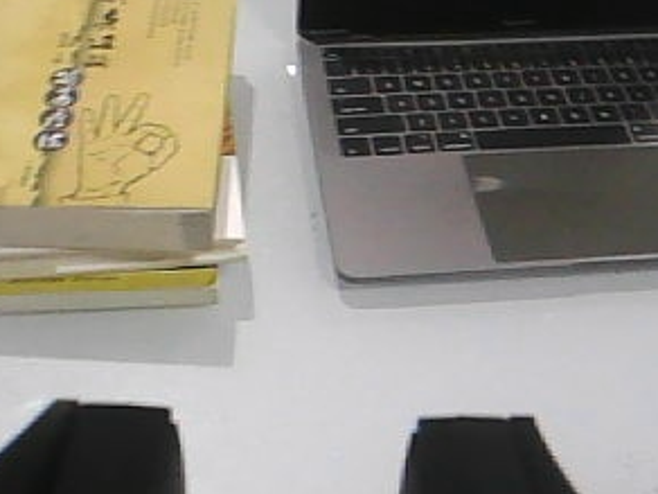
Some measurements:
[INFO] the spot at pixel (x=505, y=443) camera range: 4.4 inches
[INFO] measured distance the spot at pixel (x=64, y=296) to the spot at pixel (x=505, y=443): 18.0 inches
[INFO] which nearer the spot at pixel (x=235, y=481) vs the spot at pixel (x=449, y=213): The spot at pixel (x=235, y=481)
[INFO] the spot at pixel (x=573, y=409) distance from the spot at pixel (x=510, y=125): 7.7 inches
